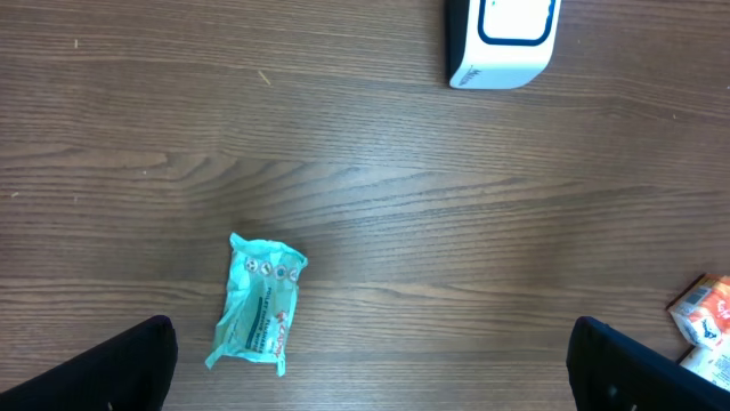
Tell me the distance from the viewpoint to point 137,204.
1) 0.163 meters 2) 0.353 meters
2

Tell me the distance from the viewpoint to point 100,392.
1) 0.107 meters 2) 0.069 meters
2

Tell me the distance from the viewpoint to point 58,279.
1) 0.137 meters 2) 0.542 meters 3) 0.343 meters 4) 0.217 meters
3

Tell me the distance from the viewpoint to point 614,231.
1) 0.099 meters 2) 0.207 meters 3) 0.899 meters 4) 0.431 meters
4

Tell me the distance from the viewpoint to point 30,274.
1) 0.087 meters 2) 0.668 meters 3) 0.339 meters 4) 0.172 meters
3

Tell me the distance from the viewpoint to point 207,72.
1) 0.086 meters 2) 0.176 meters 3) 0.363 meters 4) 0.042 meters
3

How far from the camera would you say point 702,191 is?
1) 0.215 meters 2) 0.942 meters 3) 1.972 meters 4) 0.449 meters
4

